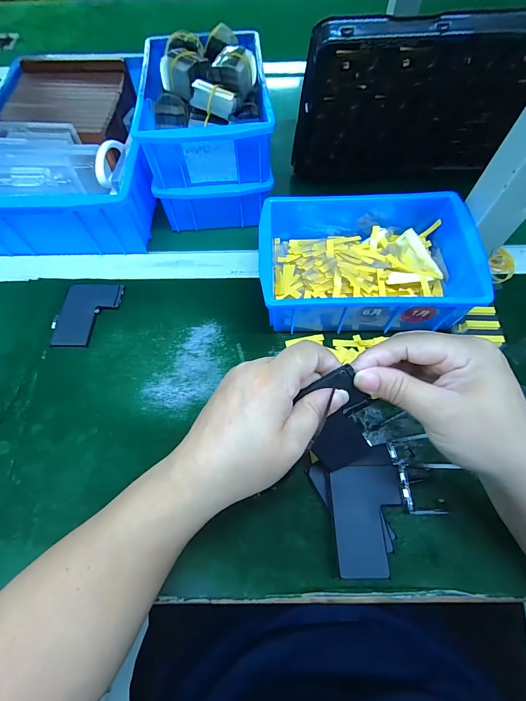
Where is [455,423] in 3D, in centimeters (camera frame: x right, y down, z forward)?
(10.6, 4.0, 17.8)

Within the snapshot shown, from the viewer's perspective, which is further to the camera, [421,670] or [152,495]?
[421,670]

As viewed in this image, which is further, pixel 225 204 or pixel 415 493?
pixel 225 204

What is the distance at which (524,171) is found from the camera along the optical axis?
256mm

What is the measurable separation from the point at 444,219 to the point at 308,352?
0.26 meters

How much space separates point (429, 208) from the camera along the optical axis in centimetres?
33.9

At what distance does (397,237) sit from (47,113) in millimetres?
772

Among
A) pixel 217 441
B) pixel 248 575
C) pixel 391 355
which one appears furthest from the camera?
pixel 248 575

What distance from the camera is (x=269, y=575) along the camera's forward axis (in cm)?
24.2

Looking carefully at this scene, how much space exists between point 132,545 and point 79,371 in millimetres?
201

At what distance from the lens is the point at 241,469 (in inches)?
6.82

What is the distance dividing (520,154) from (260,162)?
22.1 centimetres

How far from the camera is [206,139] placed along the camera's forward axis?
0.31m

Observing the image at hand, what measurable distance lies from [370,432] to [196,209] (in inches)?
12.08

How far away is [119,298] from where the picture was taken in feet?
1.17

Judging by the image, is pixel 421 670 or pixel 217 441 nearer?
pixel 217 441

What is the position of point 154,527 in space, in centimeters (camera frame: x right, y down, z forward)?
(-5.9, 9.5, 17.4)

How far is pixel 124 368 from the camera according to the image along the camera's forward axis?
1.055 ft

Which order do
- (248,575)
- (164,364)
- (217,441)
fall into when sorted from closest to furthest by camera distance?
(217,441)
(248,575)
(164,364)

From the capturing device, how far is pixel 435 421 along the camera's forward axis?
18.3cm

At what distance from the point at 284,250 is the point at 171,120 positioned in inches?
7.04

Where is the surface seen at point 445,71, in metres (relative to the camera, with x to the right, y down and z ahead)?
(0.148, -0.226, 0.262)

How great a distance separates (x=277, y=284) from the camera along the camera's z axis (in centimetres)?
34.4
